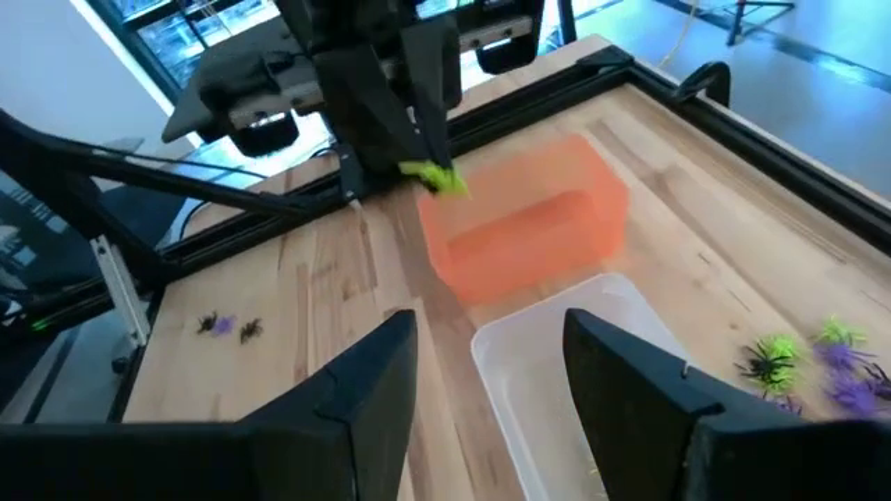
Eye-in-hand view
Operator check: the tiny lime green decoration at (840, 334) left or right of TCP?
right

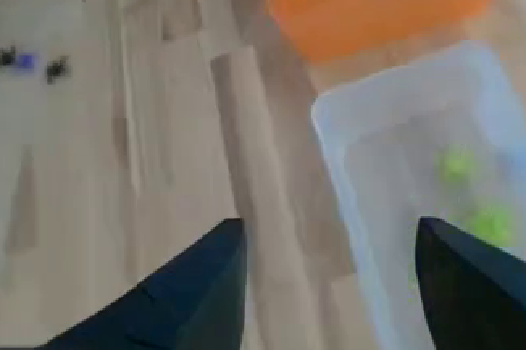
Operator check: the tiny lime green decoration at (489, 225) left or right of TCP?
right

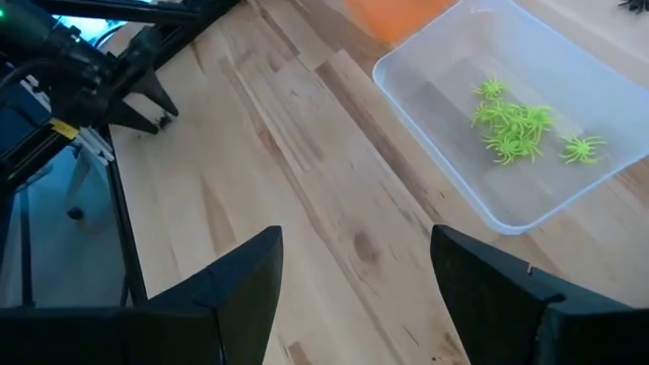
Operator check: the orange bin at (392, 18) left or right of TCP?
right

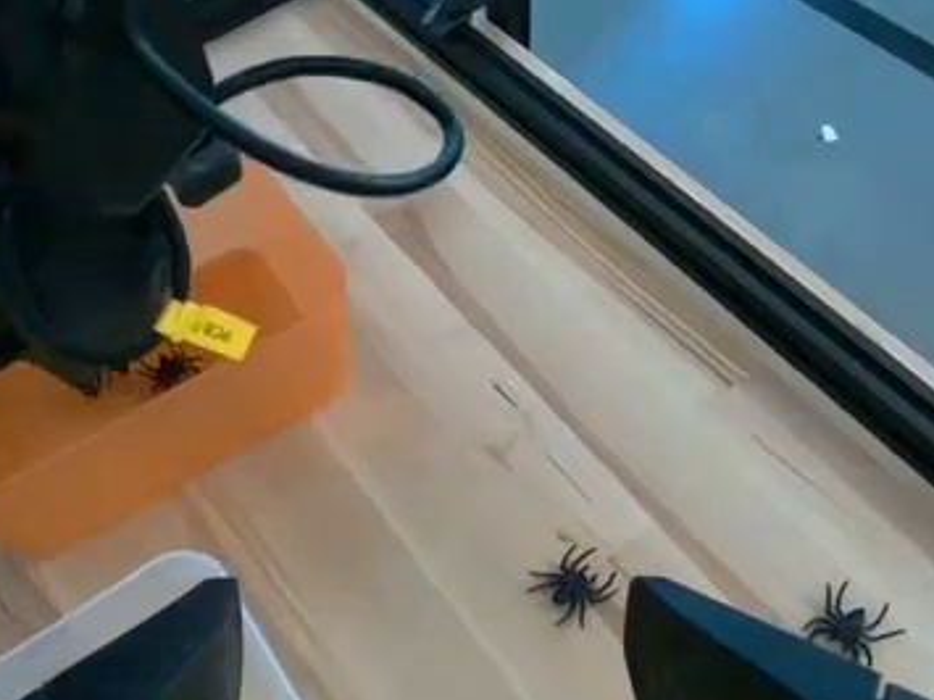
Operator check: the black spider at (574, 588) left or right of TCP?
right

